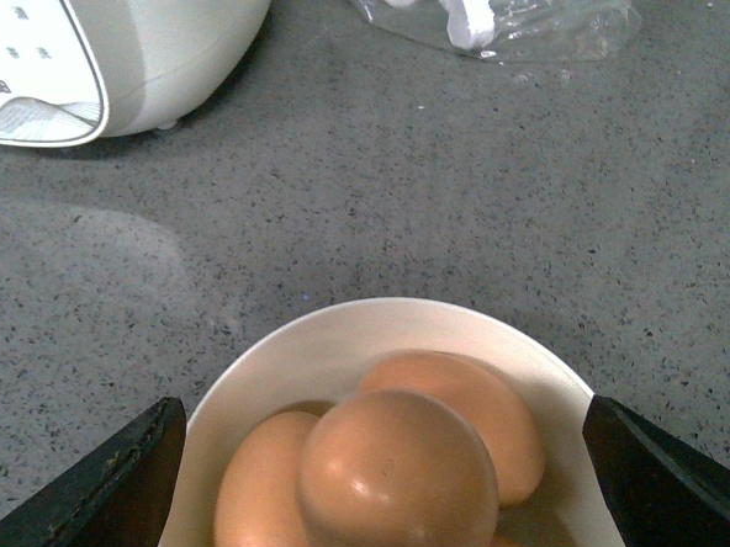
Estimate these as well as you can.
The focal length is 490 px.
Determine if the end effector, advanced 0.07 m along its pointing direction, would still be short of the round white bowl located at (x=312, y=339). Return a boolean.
false
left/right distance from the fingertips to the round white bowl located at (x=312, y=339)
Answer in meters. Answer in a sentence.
I'd say 0.015 m to the left.
